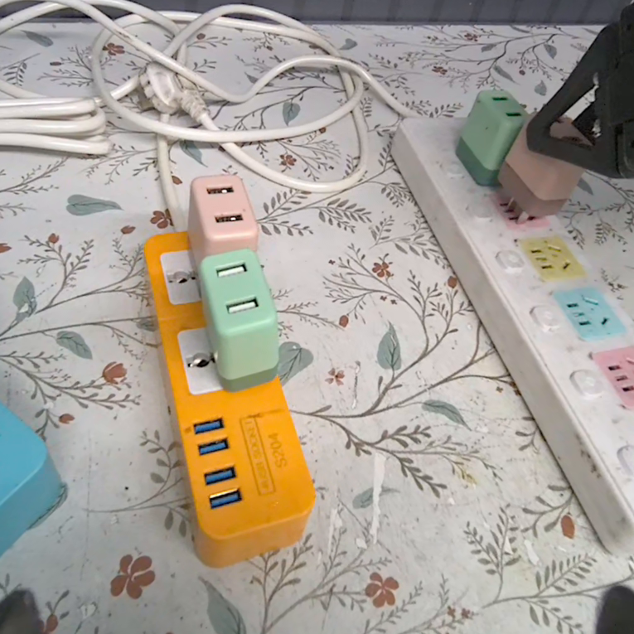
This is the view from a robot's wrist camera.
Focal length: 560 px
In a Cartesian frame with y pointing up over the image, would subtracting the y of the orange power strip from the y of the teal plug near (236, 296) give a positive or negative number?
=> positive
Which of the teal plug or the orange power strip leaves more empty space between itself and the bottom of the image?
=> the teal plug
